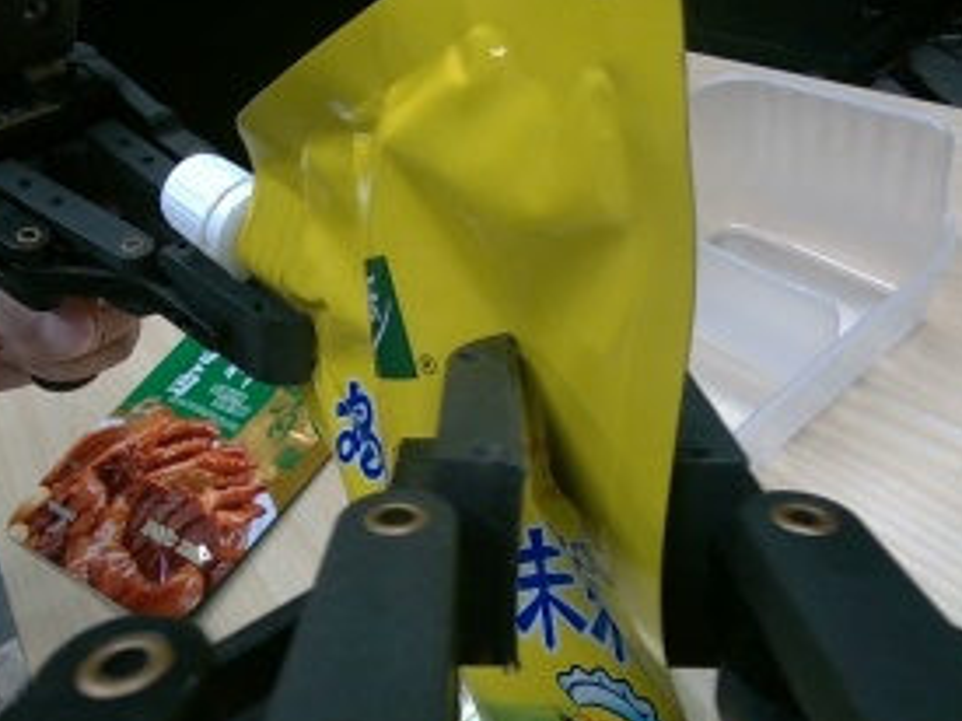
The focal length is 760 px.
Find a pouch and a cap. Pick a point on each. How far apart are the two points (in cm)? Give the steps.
Pouch: at (522, 197), depth ≈ 9.0 cm
Cap: at (211, 204), depth ≈ 18.2 cm
Offset in the image plane ≈ 7.3 cm
Depth offset = 18.2 − 9.0 = 9.2 cm
Straight-line distance = √(offset in the image plane² + depth offset²) = √(7.3² + 9.2²) = 11.7 cm
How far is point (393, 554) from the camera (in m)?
0.065
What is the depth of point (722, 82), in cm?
39.0
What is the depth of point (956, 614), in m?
0.268
